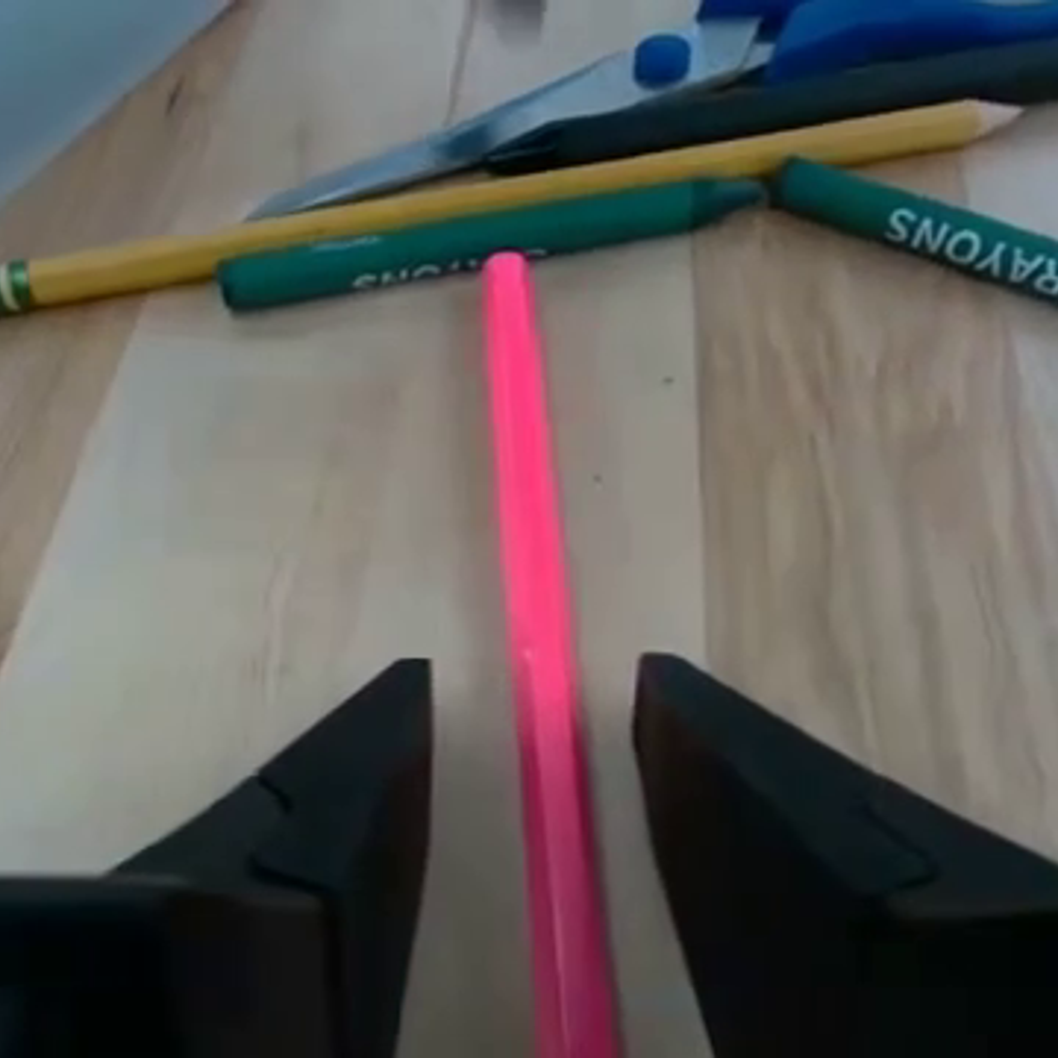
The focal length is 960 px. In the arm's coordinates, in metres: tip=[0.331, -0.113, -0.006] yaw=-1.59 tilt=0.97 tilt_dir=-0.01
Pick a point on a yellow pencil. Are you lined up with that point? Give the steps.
Yellow pencil: pixel (412, 213)
Spot straight below the gripper: (541, 707)
Offset right in the picture ≈ -0.017 m
Offset up in the picture ≈ 0.085 m
Picture right, in the arm's axes = (cos(yaw), sin(yaw)) = (cos(-1.59), sin(-1.59)) = (-0.019, -1.000)
Picture up, in the arm's axes = (-sin(yaw), cos(yaw)) = (1.000, -0.019)
Move = offset right × picture right + offset up × picture up = -0.017 × (-0.019, -1.000) + 0.085 × (1.000, -0.019) = (0.085, 0.015) m
Target = tip + move = (0.331, -0.113) + (0.085, 0.015) = (0.416, -0.098) m
Length of the move = √(0.085² + 0.015²) = 0.086 m
Lined up (within 0.02 m)? 0.086 ≥ 0.02, so no
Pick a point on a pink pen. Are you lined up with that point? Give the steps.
Pink pen: pixel (524, 504)
Spot straight below the gripper: (541, 707)
Offset right in the picture ≈ -0.001 m
Offset up in the picture ≈ 0.028 m
Picture right, in the arm's axes = (cos(yaw), sin(yaw)) = (cos(-1.59), sin(-1.59)) = (-0.019, -1.000)
Picture up, in the arm's axes = (-sin(yaw), cos(yaw)) = (1.000, -0.019)
Move = offset right × picture right + offset up × picture up = -0.001 × (-0.019, -1.000) + 0.028 × (1.000, -0.019) = (0.028, 0.000) m
Target = tip + move = (0.331, -0.113) + (0.028, 0.000) = (0.359, -0.113) m
Length of the move = √(0.028² + 0.000²) = 0.028 m
Lined up (within 0.02 m)? 0.028 ≥ 0.02, so no
